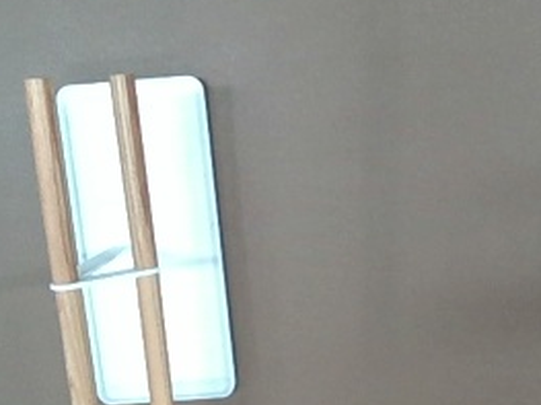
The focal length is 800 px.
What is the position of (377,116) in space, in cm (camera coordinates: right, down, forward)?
(7.9, -6.2, 58.4)

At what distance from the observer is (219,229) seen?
59.8 centimetres

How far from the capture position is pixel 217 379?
608mm

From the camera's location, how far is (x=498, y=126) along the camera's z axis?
0.576 metres

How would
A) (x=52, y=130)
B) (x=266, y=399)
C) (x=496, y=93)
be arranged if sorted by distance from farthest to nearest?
1. (x=266, y=399)
2. (x=496, y=93)
3. (x=52, y=130)

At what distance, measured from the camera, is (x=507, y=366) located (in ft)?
1.932

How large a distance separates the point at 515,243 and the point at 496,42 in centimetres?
14.7

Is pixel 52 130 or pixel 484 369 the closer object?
pixel 52 130

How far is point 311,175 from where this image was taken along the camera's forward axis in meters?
0.593

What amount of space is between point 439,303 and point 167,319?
20.5cm

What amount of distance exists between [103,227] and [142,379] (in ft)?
0.391

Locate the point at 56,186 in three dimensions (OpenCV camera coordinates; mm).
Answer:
(-122, -8, 479)

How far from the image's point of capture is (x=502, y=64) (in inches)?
22.51

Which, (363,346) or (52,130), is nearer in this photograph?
(52,130)

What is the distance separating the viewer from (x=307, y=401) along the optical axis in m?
0.608

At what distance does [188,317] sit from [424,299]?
0.587 feet

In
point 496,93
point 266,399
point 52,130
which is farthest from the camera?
point 266,399

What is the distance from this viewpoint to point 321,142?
59.0 centimetres

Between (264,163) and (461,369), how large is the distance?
0.709 ft

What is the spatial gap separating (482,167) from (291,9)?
179mm

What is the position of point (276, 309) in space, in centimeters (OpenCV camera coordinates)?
(0.6, 8.2, 60.4)

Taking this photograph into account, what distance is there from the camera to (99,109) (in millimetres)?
597

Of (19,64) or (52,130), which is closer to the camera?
(52,130)
